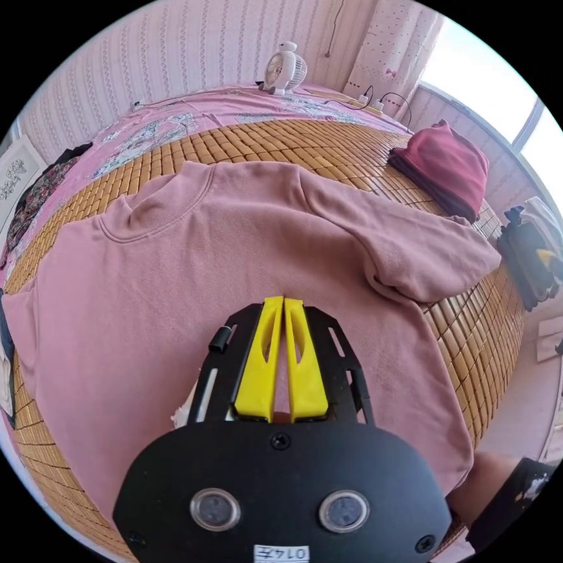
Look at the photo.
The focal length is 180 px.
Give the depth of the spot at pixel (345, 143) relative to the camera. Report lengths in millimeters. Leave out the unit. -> 407
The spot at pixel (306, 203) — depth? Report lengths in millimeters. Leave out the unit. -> 233
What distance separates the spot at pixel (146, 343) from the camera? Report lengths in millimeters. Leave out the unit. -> 150
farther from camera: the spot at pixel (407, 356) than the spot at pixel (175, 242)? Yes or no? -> no
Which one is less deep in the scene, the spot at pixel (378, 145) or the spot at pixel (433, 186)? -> spot at pixel (433, 186)
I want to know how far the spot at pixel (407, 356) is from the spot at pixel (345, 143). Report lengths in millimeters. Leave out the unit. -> 531
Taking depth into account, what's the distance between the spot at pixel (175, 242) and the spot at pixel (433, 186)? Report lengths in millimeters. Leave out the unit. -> 537
